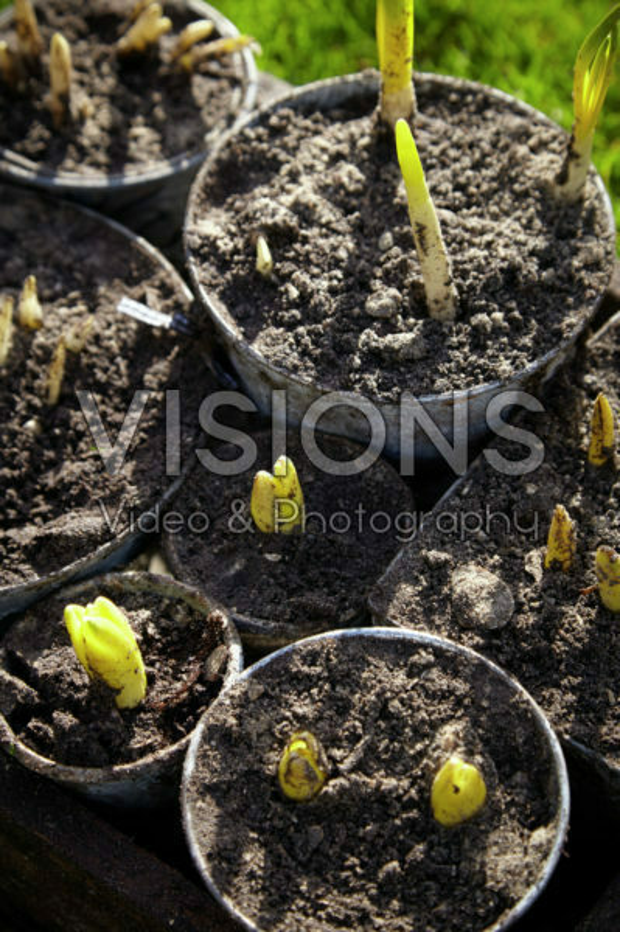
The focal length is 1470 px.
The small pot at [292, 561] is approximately 10.4 centimetres in width.
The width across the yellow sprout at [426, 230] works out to 1.1 centimetres.
